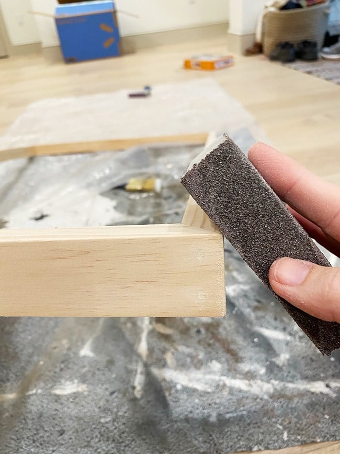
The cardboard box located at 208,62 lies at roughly 3.443 meters from the camera.
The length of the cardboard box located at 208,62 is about 0.290 meters.
